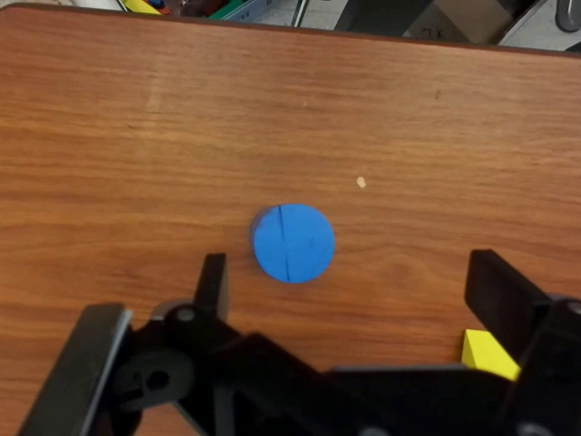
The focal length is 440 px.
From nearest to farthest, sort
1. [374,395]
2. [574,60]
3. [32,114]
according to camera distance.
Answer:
[374,395] < [32,114] < [574,60]

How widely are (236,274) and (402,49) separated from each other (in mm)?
147

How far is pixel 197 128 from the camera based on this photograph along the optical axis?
23.0 cm

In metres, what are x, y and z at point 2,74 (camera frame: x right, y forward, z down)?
(-0.147, 0.221, -0.073)

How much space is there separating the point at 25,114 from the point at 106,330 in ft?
0.563

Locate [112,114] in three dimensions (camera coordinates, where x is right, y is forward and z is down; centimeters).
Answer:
(-9.2, 22.6, -5.3)

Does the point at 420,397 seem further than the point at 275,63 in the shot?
No

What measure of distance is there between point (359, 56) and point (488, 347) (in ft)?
0.541

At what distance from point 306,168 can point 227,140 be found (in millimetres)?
44

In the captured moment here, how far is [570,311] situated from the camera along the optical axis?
0.119 m

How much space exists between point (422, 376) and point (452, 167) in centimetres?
16.9

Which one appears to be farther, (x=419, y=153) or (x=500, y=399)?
(x=419, y=153)

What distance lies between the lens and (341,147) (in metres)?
0.237

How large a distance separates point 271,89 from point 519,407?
0.627ft

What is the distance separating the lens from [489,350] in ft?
0.755

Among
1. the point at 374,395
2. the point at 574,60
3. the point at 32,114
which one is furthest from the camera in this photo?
the point at 574,60

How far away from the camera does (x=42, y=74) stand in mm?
223

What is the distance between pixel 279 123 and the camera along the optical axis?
23.3 cm

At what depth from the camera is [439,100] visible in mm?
240

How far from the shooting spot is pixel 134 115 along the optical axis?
22.7 centimetres

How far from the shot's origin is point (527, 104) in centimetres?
24.4

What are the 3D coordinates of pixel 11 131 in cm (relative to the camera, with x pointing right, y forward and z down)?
(-14.3, 22.3, -4.5)
